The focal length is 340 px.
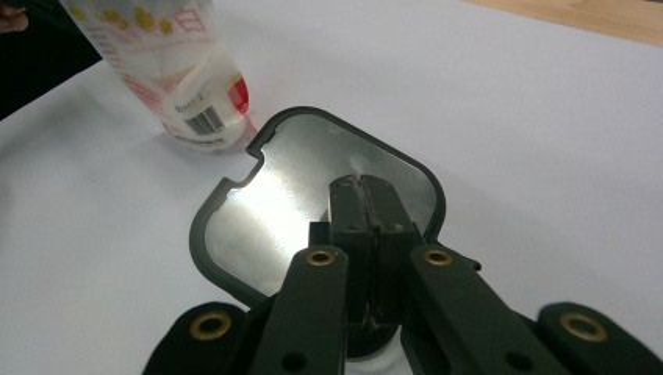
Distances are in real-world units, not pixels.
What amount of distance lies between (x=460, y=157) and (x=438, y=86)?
0.247 ft

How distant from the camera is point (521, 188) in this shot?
21.2 cm

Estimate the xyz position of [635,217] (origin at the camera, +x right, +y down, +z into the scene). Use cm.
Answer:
(16.8, 1.6, 18.6)

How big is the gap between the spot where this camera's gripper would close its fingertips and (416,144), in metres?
0.155

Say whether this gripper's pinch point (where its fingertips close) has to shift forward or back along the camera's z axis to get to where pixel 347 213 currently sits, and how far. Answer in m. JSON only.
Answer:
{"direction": "back", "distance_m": 0.021}

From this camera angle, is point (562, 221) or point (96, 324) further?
point (96, 324)

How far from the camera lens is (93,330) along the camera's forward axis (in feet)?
0.745

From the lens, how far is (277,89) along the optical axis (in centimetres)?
32.6

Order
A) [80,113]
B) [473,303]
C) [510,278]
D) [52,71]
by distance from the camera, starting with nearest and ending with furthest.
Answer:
[473,303], [510,278], [80,113], [52,71]

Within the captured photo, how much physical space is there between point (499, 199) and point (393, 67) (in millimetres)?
156

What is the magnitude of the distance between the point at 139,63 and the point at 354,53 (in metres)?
0.189

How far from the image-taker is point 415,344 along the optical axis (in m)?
0.074

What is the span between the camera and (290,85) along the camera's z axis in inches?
12.82

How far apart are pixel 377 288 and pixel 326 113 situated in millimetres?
225

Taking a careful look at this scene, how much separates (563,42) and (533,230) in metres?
0.177

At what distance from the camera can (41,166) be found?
13.59 inches

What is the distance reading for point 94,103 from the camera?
0.389 m

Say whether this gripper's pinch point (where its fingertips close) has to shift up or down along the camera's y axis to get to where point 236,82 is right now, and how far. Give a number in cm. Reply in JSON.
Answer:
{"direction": "up", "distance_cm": 8.7}

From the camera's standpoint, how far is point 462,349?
0.051 m

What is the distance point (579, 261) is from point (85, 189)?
1.253 ft

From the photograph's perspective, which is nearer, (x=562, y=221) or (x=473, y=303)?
(x=473, y=303)

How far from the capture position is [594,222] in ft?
0.622

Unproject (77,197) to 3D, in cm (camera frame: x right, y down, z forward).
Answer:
(-22.9, 0.8, 30.6)

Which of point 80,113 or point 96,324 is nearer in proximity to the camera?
point 96,324

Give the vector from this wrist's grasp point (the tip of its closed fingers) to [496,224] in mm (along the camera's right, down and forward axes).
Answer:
(91, 13, 91)

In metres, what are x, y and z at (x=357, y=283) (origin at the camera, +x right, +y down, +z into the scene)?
(0.007, 0.023, 0.083)

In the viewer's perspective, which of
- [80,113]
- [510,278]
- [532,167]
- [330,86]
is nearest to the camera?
[510,278]
